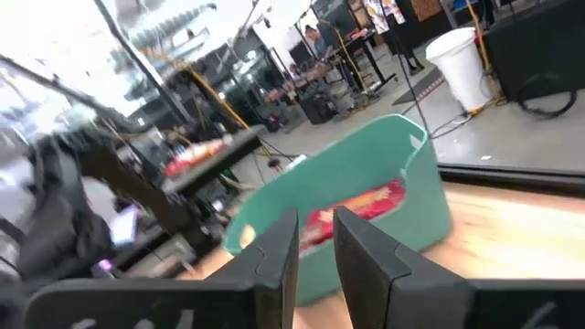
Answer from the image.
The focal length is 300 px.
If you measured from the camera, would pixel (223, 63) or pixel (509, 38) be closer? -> pixel (509, 38)
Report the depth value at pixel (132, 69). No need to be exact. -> 401 cm
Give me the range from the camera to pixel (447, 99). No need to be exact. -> 306 cm
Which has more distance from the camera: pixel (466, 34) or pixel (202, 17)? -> pixel (202, 17)
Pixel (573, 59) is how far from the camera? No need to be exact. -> 175 cm
